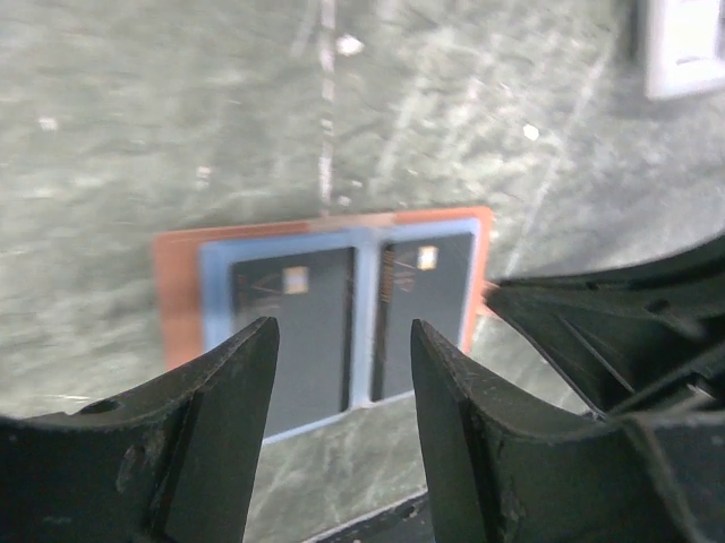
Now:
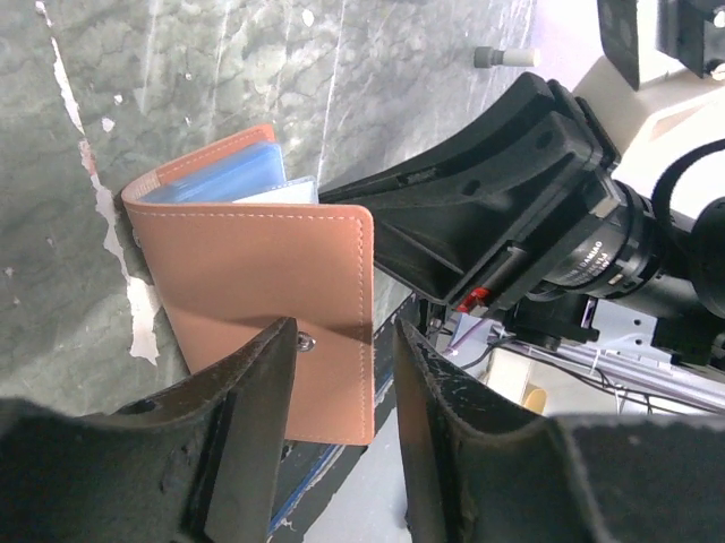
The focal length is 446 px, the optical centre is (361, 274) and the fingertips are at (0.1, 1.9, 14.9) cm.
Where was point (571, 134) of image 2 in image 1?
out of view
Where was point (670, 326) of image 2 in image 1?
out of view
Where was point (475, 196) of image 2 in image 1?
[660, 315]
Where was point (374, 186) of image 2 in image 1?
[561, 284]
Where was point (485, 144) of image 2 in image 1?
[694, 269]
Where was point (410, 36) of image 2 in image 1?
[647, 151]
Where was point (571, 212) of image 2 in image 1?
out of view
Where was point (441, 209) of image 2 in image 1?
[621, 319]
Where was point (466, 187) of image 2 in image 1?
[651, 304]
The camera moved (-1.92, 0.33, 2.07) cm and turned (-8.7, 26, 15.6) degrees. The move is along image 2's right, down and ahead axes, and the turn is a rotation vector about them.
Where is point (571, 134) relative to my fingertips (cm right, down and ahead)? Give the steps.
In image 1: out of view, so can't triangulate
Estimated depth ≈ 15.9 cm
Right of the camera ≈ 7.6 cm
Down from the camera ≈ -5.1 cm
Offset = (right, down, depth) - fingertips = (7.6, -5.1, 15.9) - (0.1, 1.9, 14.9) = (7.5, -7.0, 1.0) cm
Between the fingers? no
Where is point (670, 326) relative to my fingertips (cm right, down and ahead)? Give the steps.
In image 1: out of view, so can't triangulate
Estimated depth ≈ 24.7 cm
Right of the camera ≈ 17.4 cm
Down from the camera ≈ 2.9 cm
Offset = (right, down, depth) - fingertips = (17.4, 2.9, 24.7) - (0.1, 1.9, 14.9) = (17.3, 1.0, 9.8) cm
Between the fingers? no
